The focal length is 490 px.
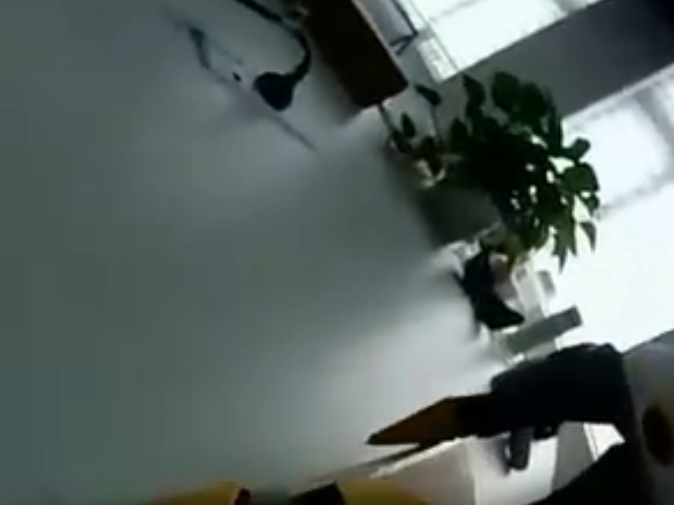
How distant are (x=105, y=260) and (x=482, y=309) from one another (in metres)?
0.904

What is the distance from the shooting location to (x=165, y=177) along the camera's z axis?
0.754 ft

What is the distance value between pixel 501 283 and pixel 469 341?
318 millimetres

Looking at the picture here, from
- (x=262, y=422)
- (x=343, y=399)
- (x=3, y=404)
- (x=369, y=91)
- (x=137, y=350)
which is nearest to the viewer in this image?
(x=3, y=404)

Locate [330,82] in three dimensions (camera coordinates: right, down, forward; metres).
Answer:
(-0.009, -0.257, 0.711)

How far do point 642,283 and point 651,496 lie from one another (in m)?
2.575

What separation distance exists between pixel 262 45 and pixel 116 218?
0.375m

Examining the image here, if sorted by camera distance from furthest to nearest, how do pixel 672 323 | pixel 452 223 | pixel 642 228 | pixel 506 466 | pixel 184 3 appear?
1. pixel 642 228
2. pixel 672 323
3. pixel 452 223
4. pixel 506 466
5. pixel 184 3

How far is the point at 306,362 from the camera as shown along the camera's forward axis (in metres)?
0.271

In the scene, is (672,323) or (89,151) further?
(672,323)

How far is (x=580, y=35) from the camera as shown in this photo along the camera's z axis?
8.519 ft

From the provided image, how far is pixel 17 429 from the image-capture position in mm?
108

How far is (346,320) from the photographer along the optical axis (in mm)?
349

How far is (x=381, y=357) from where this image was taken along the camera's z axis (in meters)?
0.376

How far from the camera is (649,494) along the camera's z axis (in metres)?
0.154

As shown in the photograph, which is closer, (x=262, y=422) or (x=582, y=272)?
(x=262, y=422)

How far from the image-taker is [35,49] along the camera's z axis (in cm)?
17.6

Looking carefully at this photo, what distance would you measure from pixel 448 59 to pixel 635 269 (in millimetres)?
1856

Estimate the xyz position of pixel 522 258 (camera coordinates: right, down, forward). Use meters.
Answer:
(0.408, 0.011, 1.026)

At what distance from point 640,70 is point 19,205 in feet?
10.353

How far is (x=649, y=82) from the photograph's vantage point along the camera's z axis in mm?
2383

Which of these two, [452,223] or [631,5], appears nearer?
[452,223]

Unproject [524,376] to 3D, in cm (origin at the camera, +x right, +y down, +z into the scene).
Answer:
(9.1, 5.9, 22.0)
